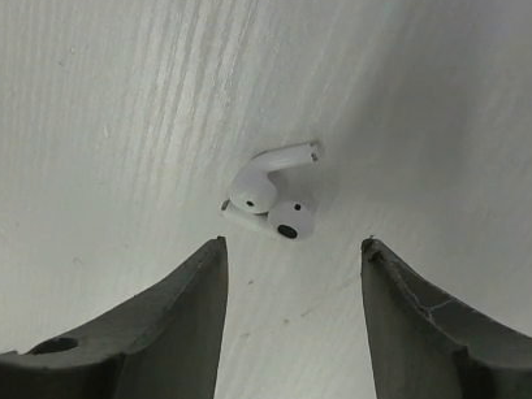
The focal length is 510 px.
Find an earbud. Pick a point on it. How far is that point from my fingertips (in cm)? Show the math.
Where the fingertips would meet: pixel (294, 248), depth ~ 14.9 cm
Earbud: pixel (252, 193), depth ~ 17.1 cm
Ahead = object depth - fingertip depth = 17.1 - 14.9 = 2.2 cm
Right of the fingertips ~ -1.4 cm
Down from the fingertips ~ -1.6 cm
Total distance = sqrt(ahead**2 + right**2 + down**2) = sqrt(2.2**2 + (-1.4)**2 + (-1.6)**2) = 3.1 cm
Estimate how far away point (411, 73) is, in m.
0.151
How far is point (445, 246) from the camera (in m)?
0.170
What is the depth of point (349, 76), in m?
0.154
